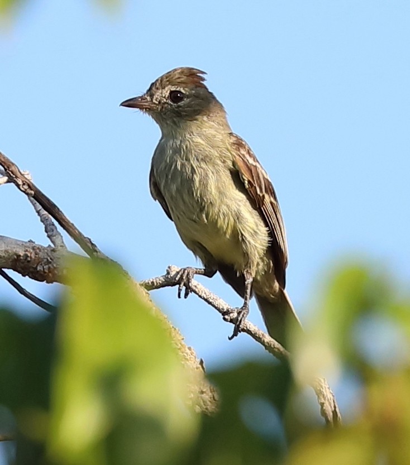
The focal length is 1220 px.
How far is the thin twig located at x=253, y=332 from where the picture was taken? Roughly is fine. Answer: about 411 mm
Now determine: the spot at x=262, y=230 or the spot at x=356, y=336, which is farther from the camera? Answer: the spot at x=262, y=230
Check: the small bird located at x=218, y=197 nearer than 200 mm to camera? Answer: no
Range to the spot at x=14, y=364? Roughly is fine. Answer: about 203 mm
